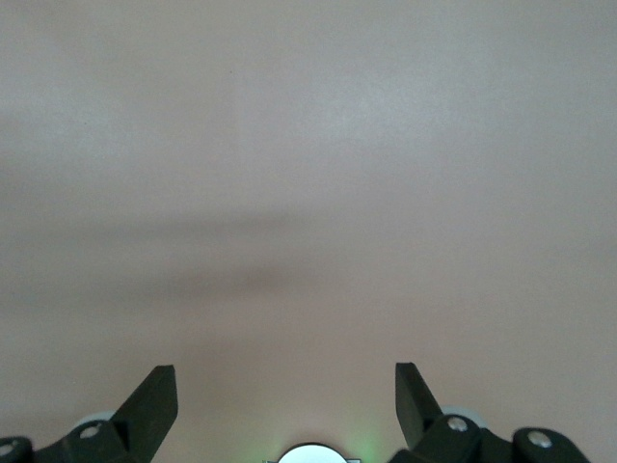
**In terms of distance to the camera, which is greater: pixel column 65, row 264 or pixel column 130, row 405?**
Pixel column 65, row 264

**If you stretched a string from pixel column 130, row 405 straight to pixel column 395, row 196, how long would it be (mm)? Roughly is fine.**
Approximately 539 mm

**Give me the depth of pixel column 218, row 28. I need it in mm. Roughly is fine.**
Approximately 557 mm

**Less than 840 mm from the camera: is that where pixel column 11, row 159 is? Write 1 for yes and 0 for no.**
1

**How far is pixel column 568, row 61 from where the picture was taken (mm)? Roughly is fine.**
Approximately 557 mm

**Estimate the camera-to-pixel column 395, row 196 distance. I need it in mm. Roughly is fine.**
Approximately 607 mm

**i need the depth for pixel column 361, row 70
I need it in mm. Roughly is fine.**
Approximately 566 mm

